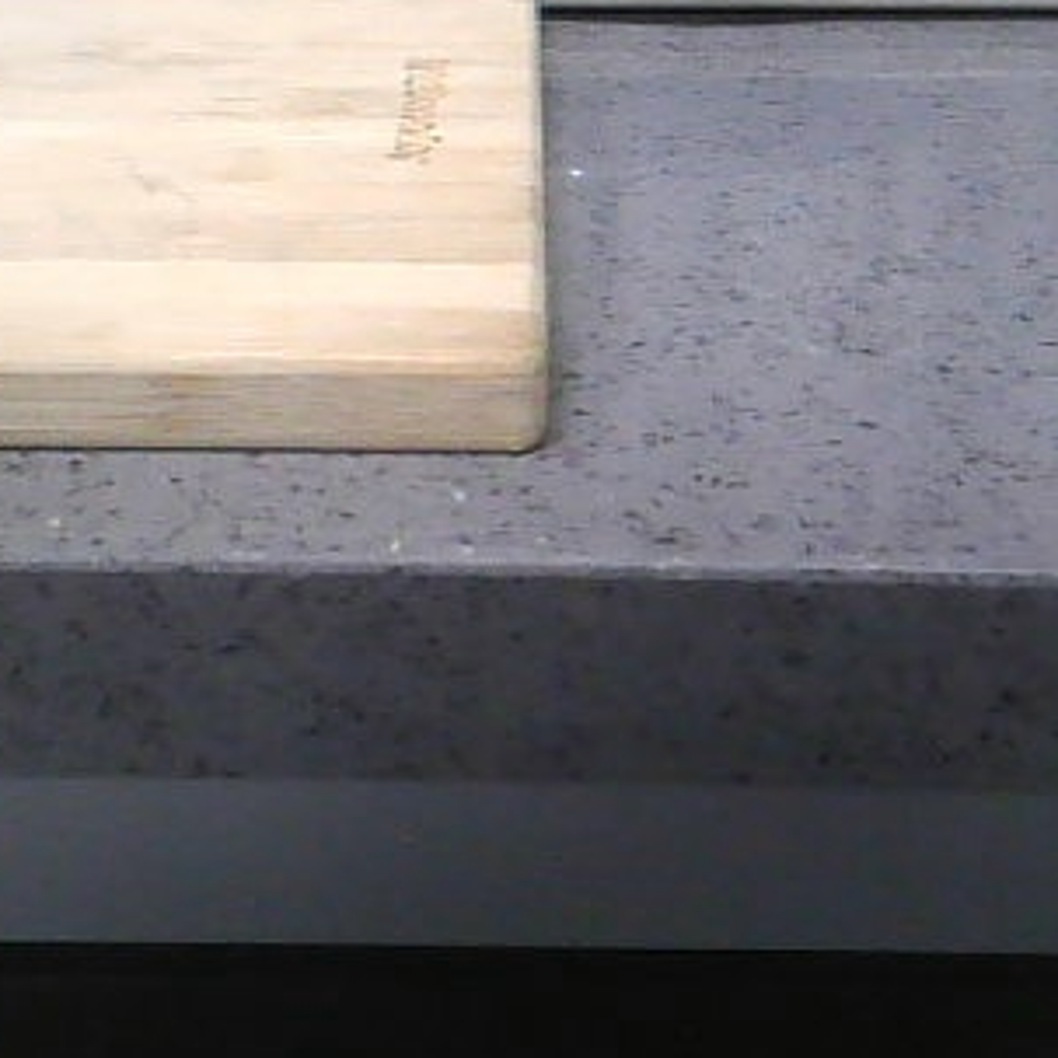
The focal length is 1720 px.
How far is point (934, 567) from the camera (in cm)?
24.5
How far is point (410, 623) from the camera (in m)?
0.249
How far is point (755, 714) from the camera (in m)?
0.253
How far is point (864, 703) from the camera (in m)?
0.253
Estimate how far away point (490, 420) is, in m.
0.268
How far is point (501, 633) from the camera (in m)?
0.249
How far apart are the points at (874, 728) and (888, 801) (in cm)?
3.8
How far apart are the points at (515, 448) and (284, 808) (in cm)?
7.4
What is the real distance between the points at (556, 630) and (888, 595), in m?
0.048
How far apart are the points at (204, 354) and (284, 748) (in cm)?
6.1
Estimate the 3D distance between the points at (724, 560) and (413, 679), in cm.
4.9
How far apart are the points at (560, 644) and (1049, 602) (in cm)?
7.0
